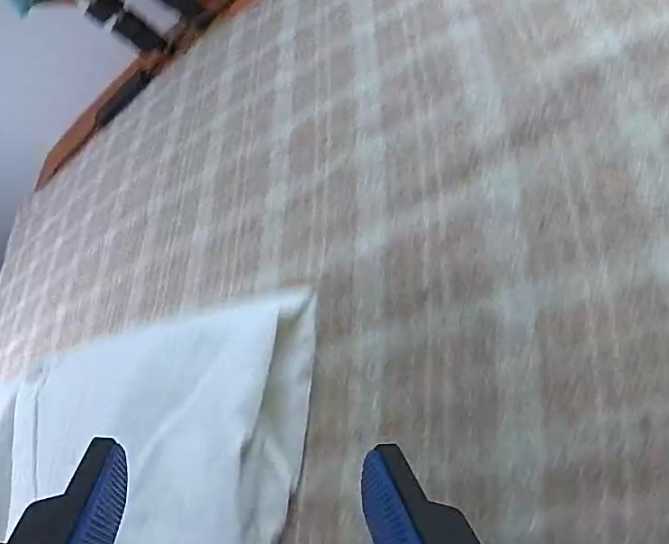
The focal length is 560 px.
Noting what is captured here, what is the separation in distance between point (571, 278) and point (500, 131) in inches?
2.45

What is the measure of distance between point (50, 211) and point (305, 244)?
340 mm

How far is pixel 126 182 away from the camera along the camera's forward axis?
1.160 feet

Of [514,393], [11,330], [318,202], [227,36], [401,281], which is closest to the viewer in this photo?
[514,393]

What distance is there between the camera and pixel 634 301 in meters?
0.14

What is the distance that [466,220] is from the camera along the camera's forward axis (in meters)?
0.19

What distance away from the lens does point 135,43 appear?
384 millimetres

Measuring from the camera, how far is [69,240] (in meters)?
0.39

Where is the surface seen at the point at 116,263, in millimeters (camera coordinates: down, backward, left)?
(-6, -321, 133)

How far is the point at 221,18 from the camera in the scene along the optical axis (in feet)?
1.17

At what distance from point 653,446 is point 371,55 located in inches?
7.87

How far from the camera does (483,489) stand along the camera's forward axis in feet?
0.49

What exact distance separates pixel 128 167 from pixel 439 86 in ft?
0.77

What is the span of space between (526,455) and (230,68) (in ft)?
0.90

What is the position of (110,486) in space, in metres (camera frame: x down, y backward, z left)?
(0.045, -0.103, 0.046)

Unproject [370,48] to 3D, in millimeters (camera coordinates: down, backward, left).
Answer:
(-106, -248, -20)

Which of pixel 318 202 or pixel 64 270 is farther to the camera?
pixel 64 270

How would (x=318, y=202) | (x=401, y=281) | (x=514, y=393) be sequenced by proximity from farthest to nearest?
1. (x=318, y=202)
2. (x=401, y=281)
3. (x=514, y=393)

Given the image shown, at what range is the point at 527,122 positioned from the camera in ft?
0.61

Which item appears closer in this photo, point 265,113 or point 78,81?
point 265,113

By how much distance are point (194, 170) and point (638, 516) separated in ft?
0.88

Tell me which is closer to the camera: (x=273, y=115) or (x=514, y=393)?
(x=514, y=393)

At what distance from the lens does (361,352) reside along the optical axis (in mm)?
193
